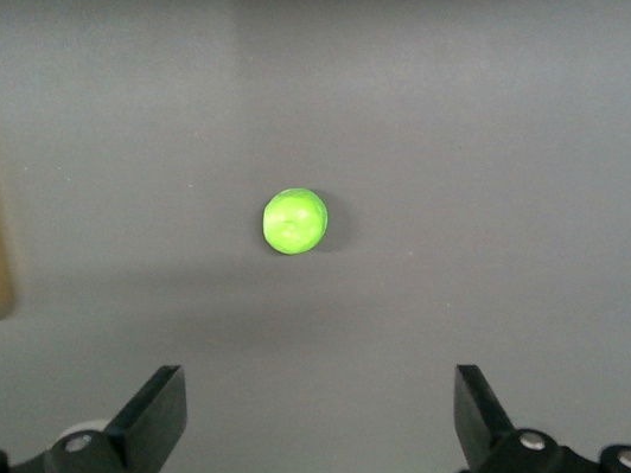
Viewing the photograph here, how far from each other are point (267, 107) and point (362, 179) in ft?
0.473

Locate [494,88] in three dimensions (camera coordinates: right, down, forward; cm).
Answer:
(21.4, -17.7, 53.0)

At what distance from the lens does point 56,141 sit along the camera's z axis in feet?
1.886

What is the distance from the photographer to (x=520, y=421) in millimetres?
628

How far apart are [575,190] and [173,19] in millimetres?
529

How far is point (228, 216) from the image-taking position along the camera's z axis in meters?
0.585

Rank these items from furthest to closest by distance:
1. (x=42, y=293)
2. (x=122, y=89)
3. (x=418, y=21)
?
(x=42, y=293)
(x=122, y=89)
(x=418, y=21)

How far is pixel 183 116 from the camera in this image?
0.559m

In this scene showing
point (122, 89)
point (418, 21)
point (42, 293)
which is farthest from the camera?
point (42, 293)

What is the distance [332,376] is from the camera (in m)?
0.627

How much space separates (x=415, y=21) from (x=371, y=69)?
74mm

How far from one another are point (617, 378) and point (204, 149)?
24.63 inches

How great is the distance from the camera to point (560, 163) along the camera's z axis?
0.545 metres

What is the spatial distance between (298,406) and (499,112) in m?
0.467

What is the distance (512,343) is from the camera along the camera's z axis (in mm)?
602

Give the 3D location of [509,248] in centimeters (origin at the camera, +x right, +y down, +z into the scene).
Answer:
(24.8, 1.5, 57.3)

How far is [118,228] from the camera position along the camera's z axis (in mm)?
596

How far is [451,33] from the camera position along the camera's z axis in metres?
0.520

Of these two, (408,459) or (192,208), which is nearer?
(192,208)

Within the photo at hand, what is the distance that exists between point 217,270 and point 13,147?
0.957ft

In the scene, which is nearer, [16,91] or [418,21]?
[418,21]

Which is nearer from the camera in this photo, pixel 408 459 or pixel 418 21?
pixel 418 21

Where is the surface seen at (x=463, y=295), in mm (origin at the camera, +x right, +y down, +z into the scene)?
(193, 77, 591)
